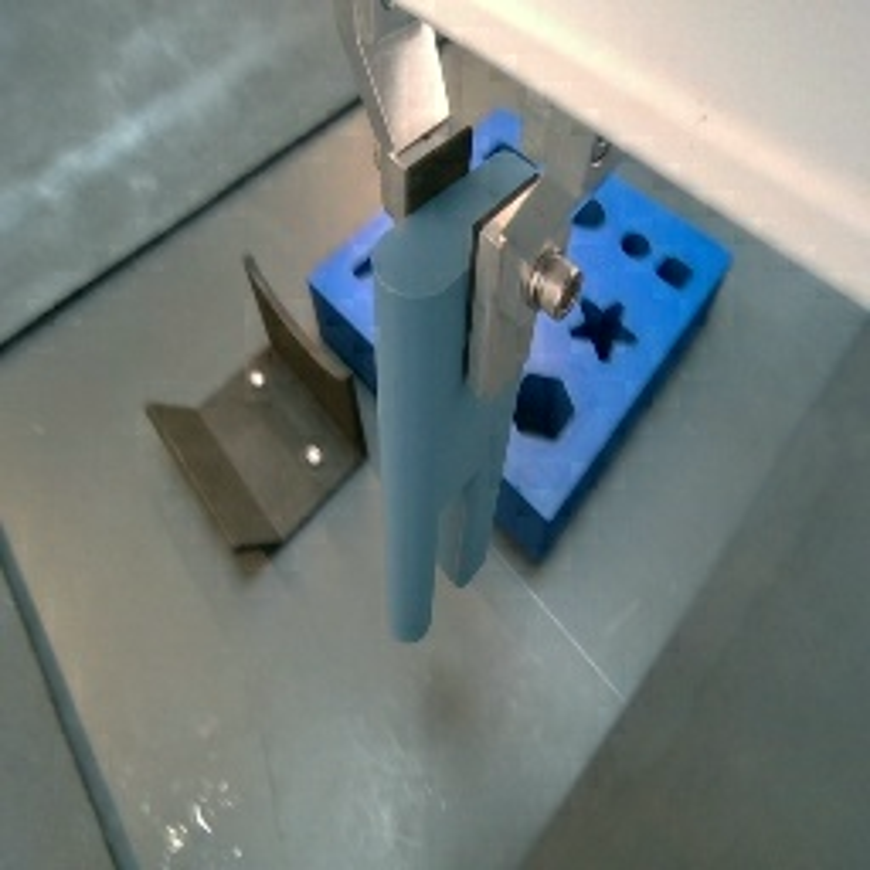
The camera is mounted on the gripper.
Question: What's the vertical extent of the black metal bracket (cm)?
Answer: 6.1 cm

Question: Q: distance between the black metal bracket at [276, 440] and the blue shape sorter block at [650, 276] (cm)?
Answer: 28.9 cm

